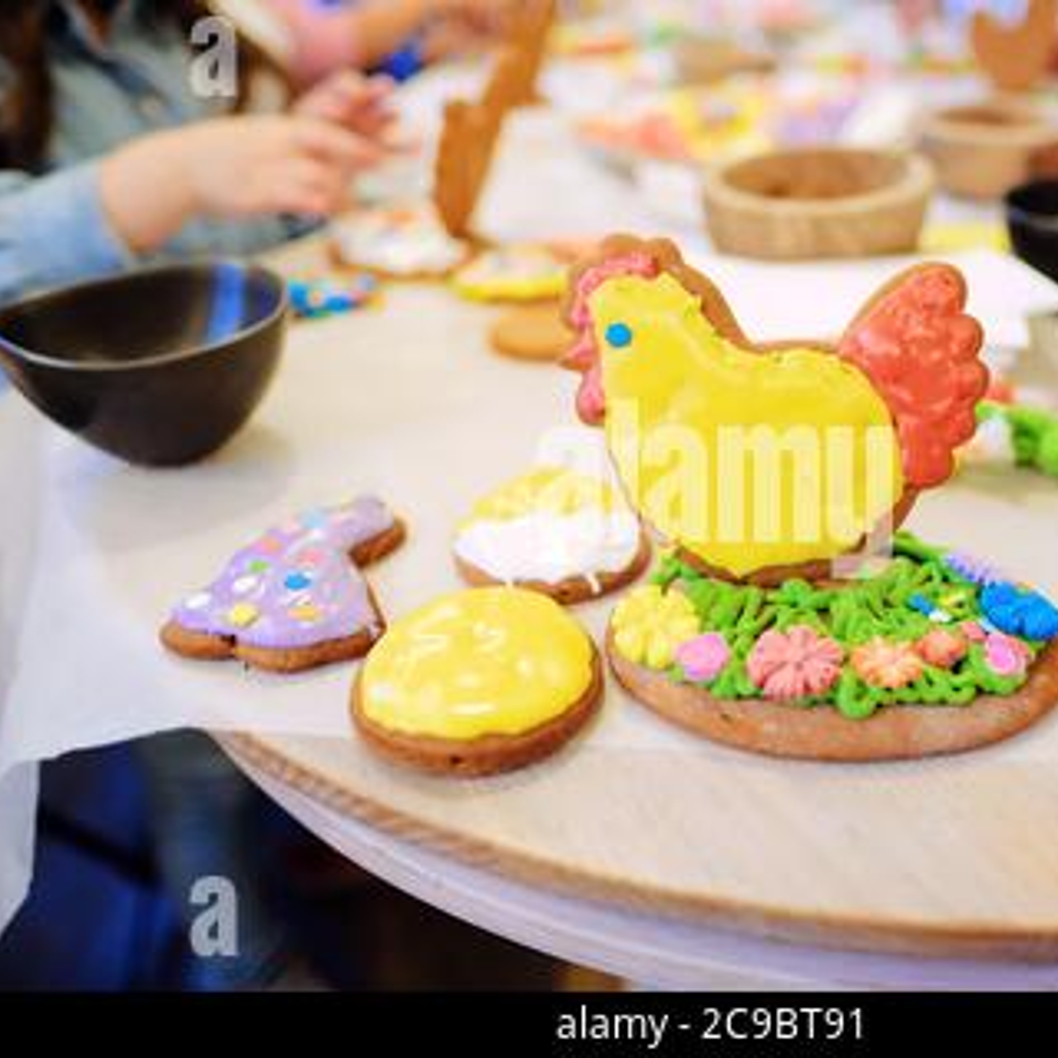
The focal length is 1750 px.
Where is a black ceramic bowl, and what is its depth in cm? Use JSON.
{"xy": [147, 355], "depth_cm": 63.8}
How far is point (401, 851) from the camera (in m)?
0.456
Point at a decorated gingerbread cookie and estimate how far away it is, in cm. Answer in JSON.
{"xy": [848, 659], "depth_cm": 47.0}
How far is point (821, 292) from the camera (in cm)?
63.2
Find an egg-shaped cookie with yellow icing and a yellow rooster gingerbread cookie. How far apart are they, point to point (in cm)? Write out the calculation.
Egg-shaped cookie with yellow icing: pixel (477, 682), depth ≈ 46.1 cm
Yellow rooster gingerbread cookie: pixel (768, 411), depth ≈ 46.5 cm
Difference across the image ≈ 10.5 cm
Depth difference = 46.5 − 46.1 = 0.4 cm
Distance = √(difference across the image² + depth difference²) = √(10.5² + 0.4²) = 10.5 cm
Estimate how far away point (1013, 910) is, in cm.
41.4
